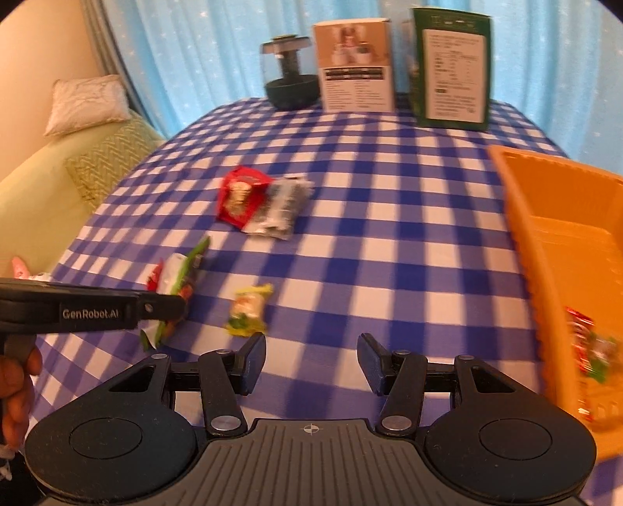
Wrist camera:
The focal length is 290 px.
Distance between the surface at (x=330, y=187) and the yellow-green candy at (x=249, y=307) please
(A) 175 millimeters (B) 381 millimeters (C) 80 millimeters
A
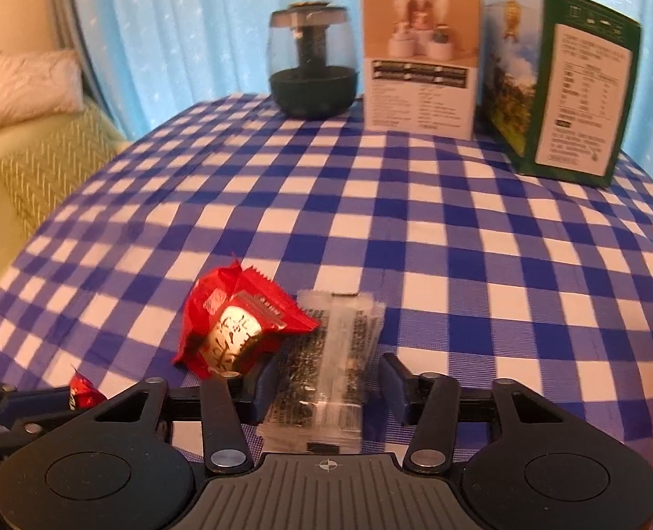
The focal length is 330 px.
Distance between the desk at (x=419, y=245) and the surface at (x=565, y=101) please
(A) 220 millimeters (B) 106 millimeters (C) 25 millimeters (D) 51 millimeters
A
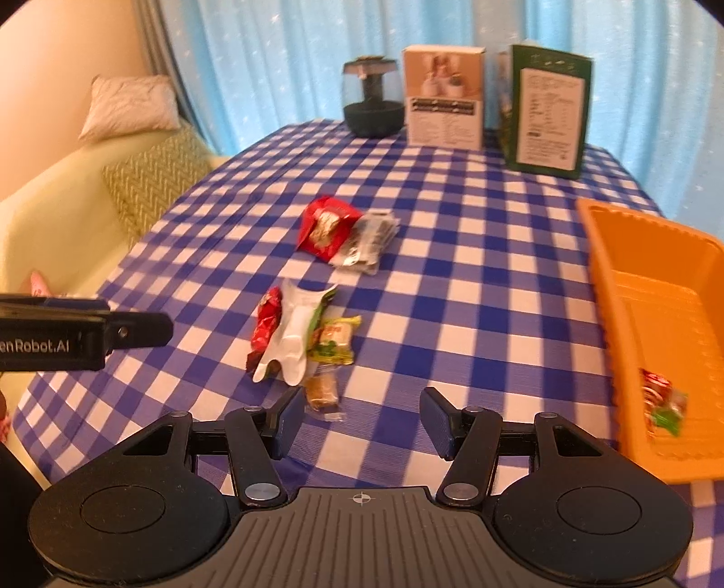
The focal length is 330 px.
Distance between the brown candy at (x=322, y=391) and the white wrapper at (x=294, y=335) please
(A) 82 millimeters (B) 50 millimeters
B
